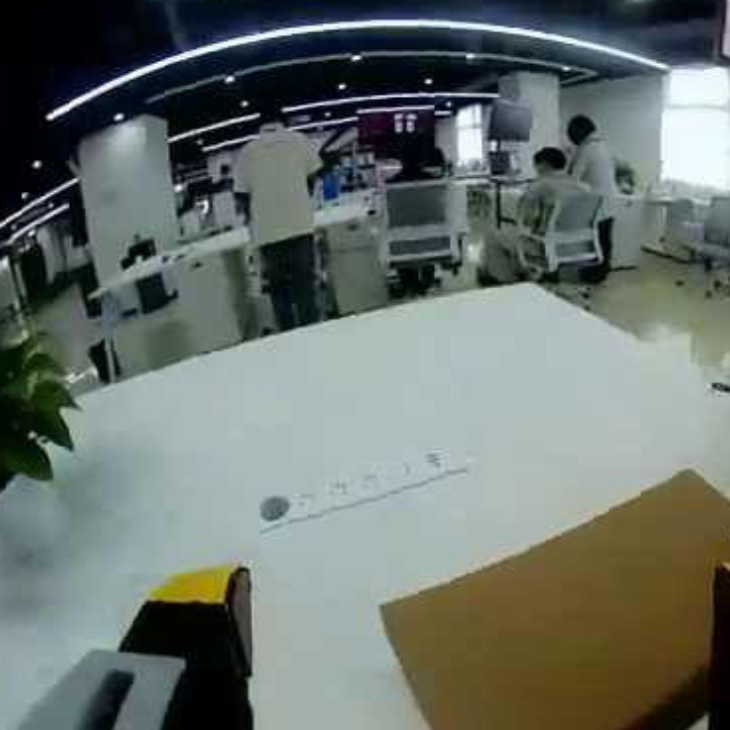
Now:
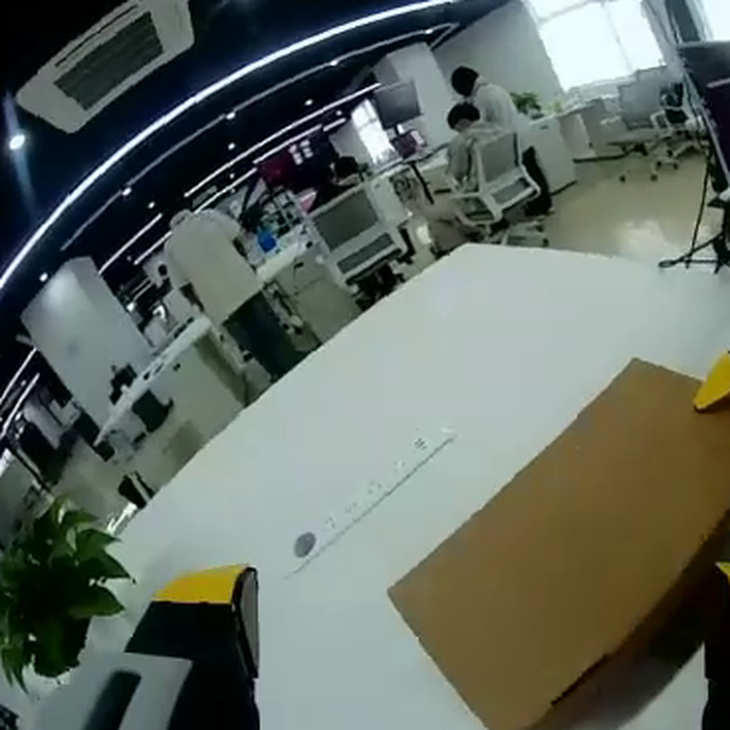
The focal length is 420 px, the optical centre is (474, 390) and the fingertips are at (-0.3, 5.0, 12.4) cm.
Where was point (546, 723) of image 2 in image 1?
out of view
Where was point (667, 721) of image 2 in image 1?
out of view
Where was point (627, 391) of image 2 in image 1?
[670, 499]
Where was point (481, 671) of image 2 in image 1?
[465, 726]
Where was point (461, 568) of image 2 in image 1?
[468, 614]
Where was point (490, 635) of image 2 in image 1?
[484, 693]
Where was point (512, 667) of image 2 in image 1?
out of view
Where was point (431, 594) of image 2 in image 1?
[424, 628]
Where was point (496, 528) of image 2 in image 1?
[504, 590]
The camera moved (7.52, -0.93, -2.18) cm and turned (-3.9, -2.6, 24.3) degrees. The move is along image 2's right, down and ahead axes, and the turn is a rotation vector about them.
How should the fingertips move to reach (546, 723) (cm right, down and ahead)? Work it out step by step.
In image 1: out of view, so can't triangulate
Estimated depth ≈ 18.9 cm
Right of the camera ≈ 4.3 cm
Down from the camera ≈ 19.8 cm
Offset = (right, down, depth) − fingertips = (4.3, 19.8, 18.9) − (-0.3, 5.0, 12.4) = (4.6, 14.8, 6.5) cm
Would the fingertips close on that exact spot? no
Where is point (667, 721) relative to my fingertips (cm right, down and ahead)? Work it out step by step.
In image 1: out of view, so can't triangulate
Estimated depth ≈ 20.4 cm
Right of the camera ≈ 13.7 cm
Down from the camera ≈ 23.5 cm
Offset = (right, down, depth) − fingertips = (13.7, 23.5, 20.4) − (-0.3, 5.0, 12.4) = (14.0, 18.5, 8.0) cm
Would the fingertips close on that exact spot? no
